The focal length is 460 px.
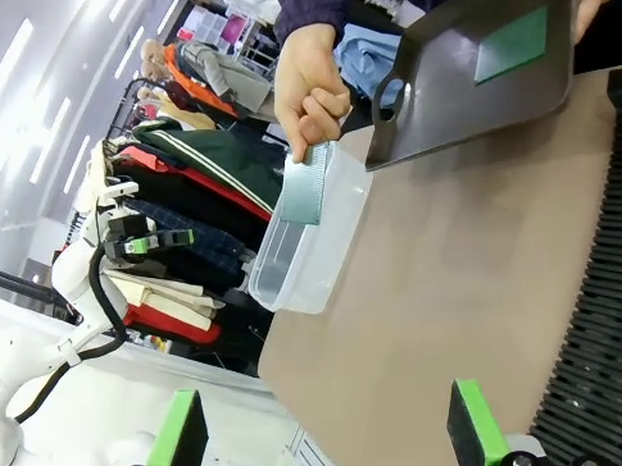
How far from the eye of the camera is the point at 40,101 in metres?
3.949

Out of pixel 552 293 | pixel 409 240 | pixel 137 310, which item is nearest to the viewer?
pixel 552 293

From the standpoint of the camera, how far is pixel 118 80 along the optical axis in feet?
22.440

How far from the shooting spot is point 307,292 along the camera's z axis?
812 mm

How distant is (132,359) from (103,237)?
142.7cm

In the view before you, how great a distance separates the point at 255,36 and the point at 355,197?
7015mm

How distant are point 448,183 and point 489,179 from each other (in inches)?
3.32

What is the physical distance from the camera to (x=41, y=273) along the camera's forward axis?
6048mm

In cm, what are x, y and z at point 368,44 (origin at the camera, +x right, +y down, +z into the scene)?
(25.7, -86.1, 197.2)

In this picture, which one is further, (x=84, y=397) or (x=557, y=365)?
(x=84, y=397)

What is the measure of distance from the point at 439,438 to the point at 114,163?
1849 millimetres

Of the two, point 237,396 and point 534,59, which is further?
point 237,396

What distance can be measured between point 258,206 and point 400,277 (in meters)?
1.344

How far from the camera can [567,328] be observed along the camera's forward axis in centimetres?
36.5

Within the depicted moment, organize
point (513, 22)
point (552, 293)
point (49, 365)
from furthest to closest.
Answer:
point (49, 365)
point (513, 22)
point (552, 293)

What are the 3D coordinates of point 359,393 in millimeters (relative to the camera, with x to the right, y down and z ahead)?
(72, 236, 649)

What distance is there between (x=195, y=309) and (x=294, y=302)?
1.342 meters

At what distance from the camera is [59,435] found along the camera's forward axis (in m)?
1.679

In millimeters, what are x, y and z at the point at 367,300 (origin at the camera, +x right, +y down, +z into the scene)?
(90, 108, 732)

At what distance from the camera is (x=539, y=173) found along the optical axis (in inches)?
19.28

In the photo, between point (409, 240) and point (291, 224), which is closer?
point (409, 240)

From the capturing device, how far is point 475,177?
0.599 metres

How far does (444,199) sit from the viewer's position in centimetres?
64.7
